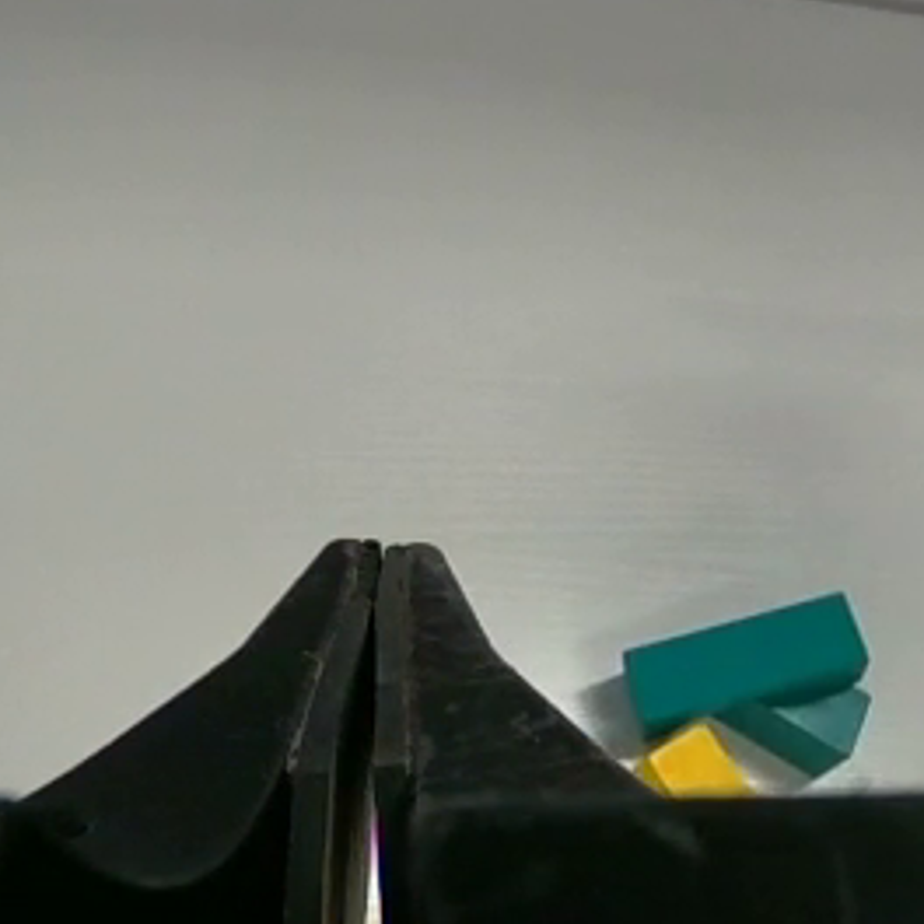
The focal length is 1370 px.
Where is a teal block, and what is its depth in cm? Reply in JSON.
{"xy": [796, 656], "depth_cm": 43.9}
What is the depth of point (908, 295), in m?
0.585
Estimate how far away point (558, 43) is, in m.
0.617
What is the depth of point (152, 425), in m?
0.468
